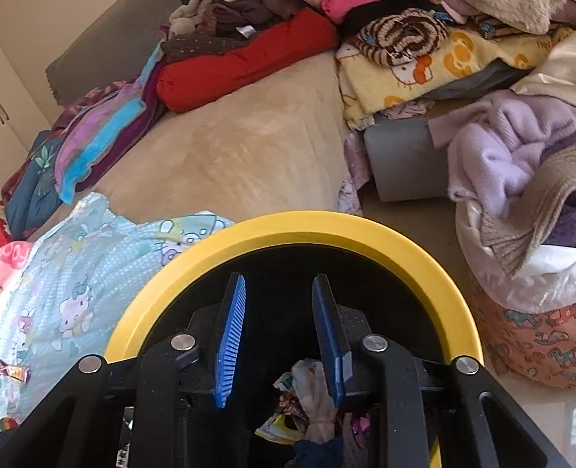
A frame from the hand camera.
measured depth of the surface at column 309, row 214 (inches):
9.9
depth order the surface at column 188, row 152 vs the surface at column 306, row 445 - farther:
surface at column 188, row 152
extra camera distance the surface at column 173, row 183 compared to the surface at column 58, row 399 (inches):
17.0
est. distance the surface at column 306, row 445 to the surface at column 173, row 183 (inches):
17.1
the surface at column 233, row 54 camera depth (inches):
27.2
